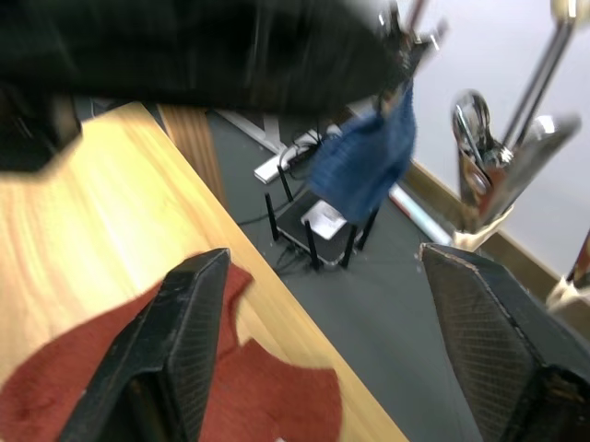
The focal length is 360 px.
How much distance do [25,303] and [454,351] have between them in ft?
1.105

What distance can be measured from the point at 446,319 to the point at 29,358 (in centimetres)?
29.4

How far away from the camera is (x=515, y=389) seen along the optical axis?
6.3 centimetres

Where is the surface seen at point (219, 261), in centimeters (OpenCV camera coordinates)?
(-2.0, 1.1, 9.7)

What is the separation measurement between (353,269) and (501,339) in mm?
994

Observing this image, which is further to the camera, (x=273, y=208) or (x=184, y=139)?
(x=273, y=208)

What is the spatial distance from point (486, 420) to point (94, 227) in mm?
355

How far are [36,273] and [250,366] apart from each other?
20.7cm

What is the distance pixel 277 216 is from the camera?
113.0 centimetres

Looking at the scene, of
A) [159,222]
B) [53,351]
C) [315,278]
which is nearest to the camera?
[53,351]

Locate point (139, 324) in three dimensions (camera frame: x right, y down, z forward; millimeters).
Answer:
(-30, 20, 68)

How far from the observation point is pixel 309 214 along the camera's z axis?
112.6 cm

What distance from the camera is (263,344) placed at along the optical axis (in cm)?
28.2

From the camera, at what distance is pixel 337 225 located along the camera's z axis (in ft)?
3.618

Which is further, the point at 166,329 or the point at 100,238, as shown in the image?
the point at 100,238

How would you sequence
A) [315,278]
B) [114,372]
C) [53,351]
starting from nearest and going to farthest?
1. [114,372]
2. [53,351]
3. [315,278]

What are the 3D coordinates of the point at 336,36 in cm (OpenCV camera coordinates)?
(0.9, -4.0, 7.8)

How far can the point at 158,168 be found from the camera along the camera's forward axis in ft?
1.271

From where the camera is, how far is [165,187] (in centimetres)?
37.2

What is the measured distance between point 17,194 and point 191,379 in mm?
401

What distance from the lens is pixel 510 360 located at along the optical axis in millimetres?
64

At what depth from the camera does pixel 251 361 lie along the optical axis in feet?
0.892

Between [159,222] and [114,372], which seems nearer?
[114,372]
